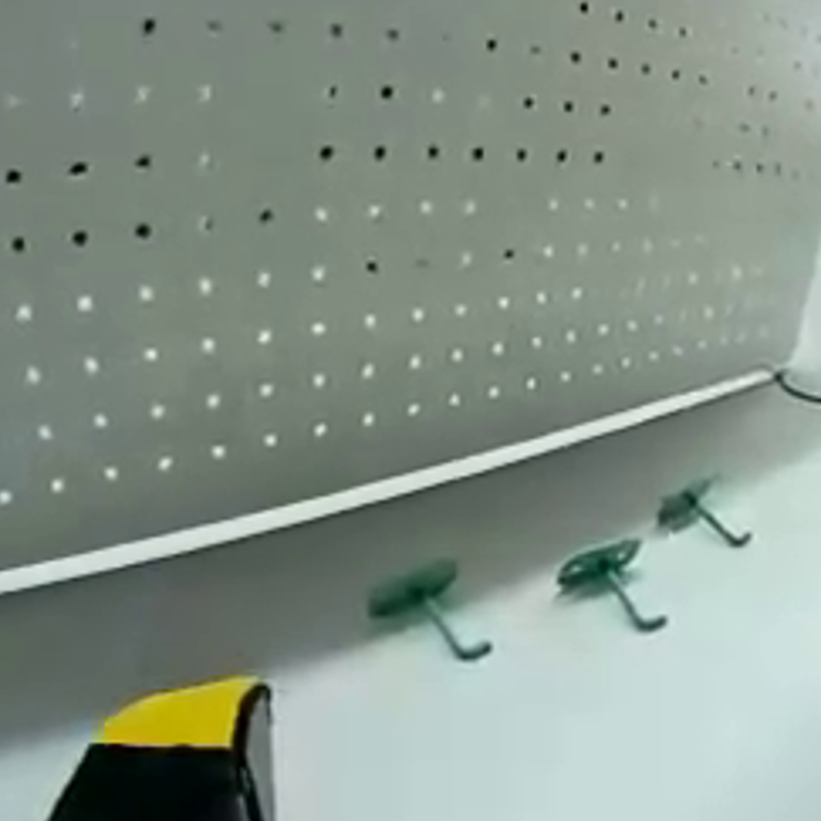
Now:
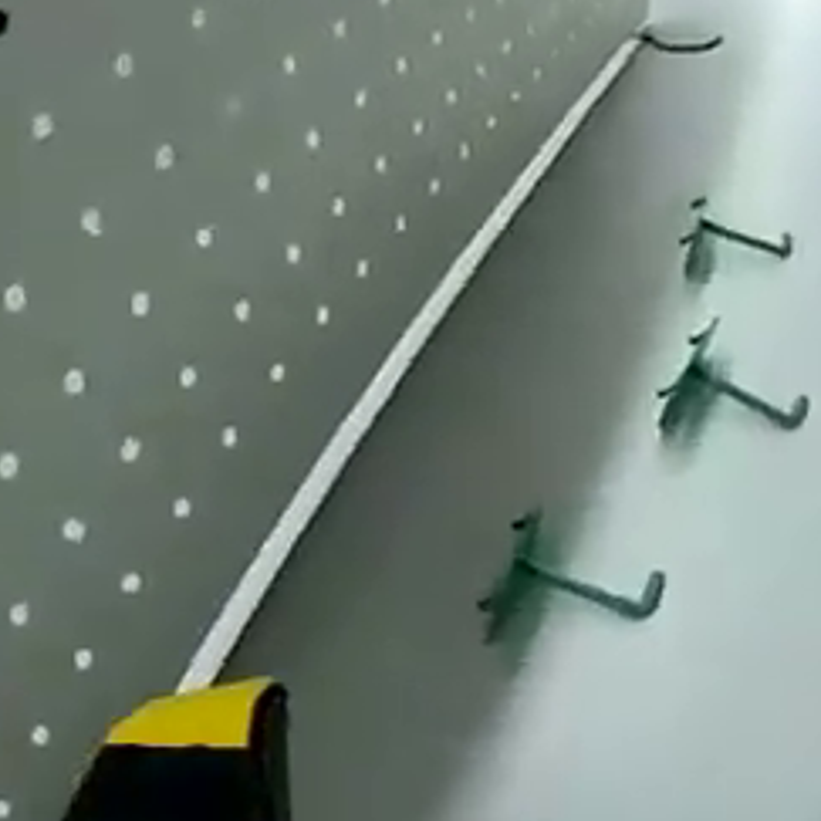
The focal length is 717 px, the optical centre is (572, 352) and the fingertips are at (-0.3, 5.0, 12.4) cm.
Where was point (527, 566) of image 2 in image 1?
[423, 596]
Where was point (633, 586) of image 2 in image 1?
[468, 641]
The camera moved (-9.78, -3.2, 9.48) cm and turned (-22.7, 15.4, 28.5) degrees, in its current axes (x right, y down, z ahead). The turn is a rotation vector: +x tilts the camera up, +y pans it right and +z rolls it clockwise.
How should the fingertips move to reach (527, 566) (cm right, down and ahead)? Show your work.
Match in image 1: (423, 596)
Lens distortion: small
With the camera's turn undone = (423, 596) rotated by (22.7, -15.4, -28.5) degrees = (301, 408)
Disparity in x = 301 - 527 = -226 px
Pixels from centre = 301 - 572 = -271 px
Depth = (focal length * move right - pixels from centre * move ahead) / disparity = (717 * (-9.78) - (-271) * 9.48) / (-226) = (-7012.26 - (-2569.08)) / (-226) = -4443.18 / (-226) = 19.7 cm
Right of the camera ≈ -1.3 cm
Down from the camera ≈ 6.0 cm
From the fingertips = (right, down, depth) - fingertips = (-1.3, 6.0, 19.7) - (-0.3, 5.0, 12.4) = (-1.0, 1.0, 7.3) cm
Is that point where the fingertips would close? no
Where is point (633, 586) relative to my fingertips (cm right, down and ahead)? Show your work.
Match in image 1: (468, 641)
Lens distortion: large, but it has little effect on this depth
With the camera's turn undone = (468, 641) rotated by (22.7, -15.4, -28.5) degrees = (365, 419)
Disparity in x = 365 - 633 = -268 px
Pixels from centre = 365 - 572 = -207 px
Depth = (focal length * move right - pixels from centre * move ahead) / disparity = (717 * (-9.78) - (-207) * 9.48) / (-268) = (-7012.26 - (-1962.36)) / (-268) = -5049.9 / (-268) = 18.8 cm
Right of the camera ≈ 1.7 cm
Down from the camera ≈ 6.4 cm
From the fingertips = (right, down, depth) - fingertips = (1.7, 6.4, 18.8) - (-0.3, 5.0, 12.4) = (2.0, 1.4, 6.4) cm
Is that point where the fingertips would close? no
